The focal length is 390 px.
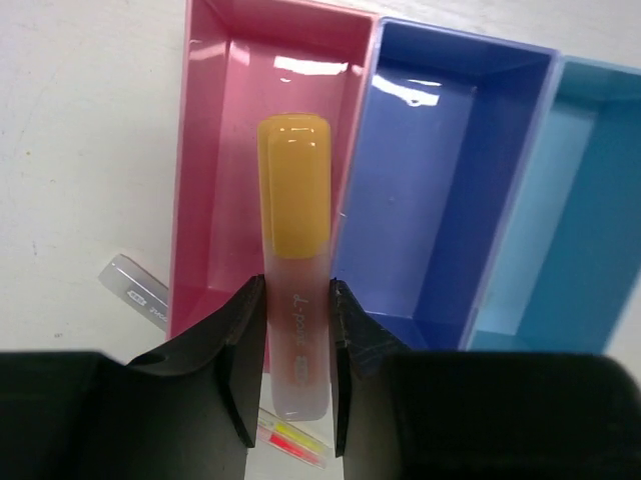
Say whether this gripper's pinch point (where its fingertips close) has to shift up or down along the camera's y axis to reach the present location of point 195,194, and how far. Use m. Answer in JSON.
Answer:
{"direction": "up", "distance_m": 0.042}

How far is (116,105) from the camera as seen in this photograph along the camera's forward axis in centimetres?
22.8

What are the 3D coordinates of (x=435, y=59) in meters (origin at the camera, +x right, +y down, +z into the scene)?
(0.061, -0.092, 0.194)

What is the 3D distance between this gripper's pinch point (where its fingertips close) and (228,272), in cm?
11.5

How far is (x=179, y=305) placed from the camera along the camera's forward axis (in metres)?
0.20

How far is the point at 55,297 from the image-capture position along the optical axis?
0.873ft

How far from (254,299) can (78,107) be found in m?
0.19

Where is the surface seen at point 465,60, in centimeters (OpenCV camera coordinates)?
(7.3, -8.8, 18.6)

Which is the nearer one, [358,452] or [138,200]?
[358,452]

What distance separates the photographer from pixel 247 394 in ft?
0.31

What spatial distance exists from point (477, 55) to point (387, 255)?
0.12m

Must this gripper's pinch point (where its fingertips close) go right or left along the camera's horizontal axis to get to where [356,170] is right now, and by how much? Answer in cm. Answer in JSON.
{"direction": "right", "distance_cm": 3.1}

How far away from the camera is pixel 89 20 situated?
0.21 m

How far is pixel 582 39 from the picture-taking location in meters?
0.22

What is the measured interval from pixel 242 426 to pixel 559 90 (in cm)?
23.0

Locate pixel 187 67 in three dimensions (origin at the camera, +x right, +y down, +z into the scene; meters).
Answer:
(-0.050, -0.071, 0.157)

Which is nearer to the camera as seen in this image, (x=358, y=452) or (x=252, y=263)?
(x=358, y=452)

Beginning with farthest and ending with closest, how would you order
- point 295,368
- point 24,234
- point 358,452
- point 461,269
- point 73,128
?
point 24,234 → point 73,128 → point 461,269 → point 295,368 → point 358,452

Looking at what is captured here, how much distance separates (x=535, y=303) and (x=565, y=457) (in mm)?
261

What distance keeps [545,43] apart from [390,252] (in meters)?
0.15

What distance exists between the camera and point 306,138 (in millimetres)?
115

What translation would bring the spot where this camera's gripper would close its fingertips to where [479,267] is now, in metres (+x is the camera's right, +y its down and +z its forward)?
(0.086, -0.005, 0.041)

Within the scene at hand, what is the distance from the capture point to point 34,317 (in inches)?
10.67

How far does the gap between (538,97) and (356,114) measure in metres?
0.07

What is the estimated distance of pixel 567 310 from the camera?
226mm

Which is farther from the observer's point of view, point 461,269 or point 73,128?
point 73,128

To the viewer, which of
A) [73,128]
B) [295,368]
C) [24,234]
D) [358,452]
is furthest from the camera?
[24,234]
